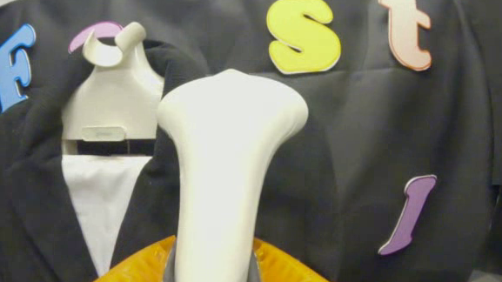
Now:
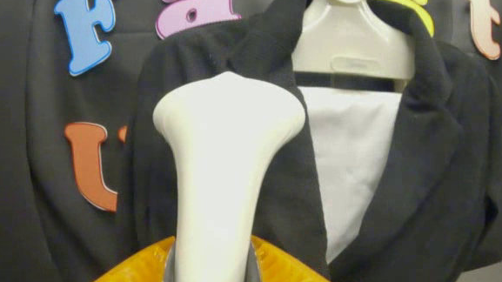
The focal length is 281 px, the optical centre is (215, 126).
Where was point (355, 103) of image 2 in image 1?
[102, 169]
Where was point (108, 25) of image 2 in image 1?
[25, 80]
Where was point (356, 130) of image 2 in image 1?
[107, 193]
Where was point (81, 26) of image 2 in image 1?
[6, 81]
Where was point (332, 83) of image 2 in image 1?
[93, 150]
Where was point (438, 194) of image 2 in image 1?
hidden
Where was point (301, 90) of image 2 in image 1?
[62, 158]
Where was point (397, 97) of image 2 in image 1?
[143, 160]
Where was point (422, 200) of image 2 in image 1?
hidden
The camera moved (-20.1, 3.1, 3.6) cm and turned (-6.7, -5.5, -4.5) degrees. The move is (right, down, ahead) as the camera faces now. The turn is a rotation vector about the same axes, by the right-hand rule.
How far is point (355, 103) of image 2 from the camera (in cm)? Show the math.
In image 1: (102, 169)
Lens distortion: too large to triangulate
Depth ≈ 21.6 cm
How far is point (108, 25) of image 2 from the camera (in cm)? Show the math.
In image 1: (25, 80)
Lens distortion: too large to triangulate
Depth ≈ 71.9 cm
